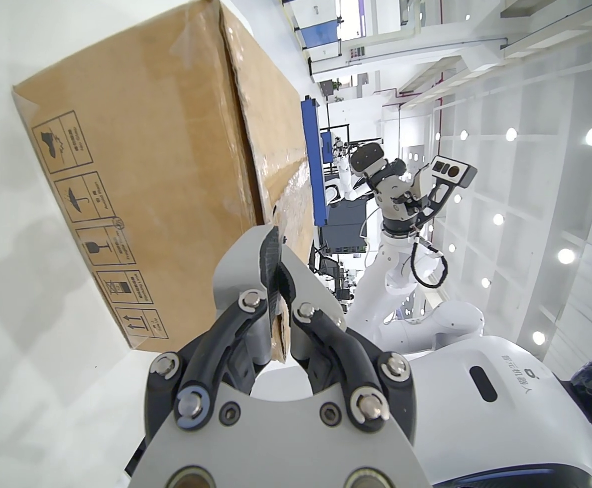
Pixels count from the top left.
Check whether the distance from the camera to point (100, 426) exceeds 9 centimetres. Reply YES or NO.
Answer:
YES.
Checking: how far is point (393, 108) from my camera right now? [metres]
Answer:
6.492
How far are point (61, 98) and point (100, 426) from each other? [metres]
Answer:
0.258
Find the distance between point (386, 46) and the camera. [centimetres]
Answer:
473.9
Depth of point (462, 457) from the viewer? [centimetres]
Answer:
34.5
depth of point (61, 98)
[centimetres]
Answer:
13.1
